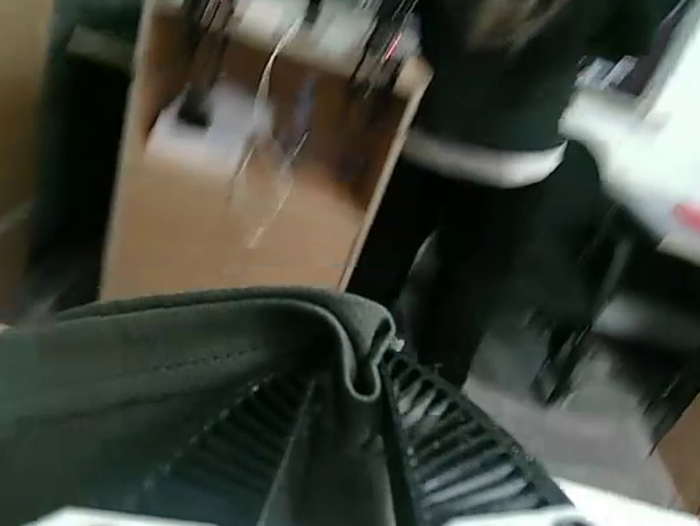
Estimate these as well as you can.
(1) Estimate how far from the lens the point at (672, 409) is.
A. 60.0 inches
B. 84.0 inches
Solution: B
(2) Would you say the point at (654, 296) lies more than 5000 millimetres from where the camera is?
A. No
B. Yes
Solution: A
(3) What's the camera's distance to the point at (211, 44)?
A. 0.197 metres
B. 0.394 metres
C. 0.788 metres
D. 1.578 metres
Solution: D
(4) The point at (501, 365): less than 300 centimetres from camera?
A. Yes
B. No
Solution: A
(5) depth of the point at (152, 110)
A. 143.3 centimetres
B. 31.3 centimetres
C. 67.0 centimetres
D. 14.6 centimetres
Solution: A
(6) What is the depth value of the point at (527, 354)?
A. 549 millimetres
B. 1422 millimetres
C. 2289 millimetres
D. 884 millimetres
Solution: C
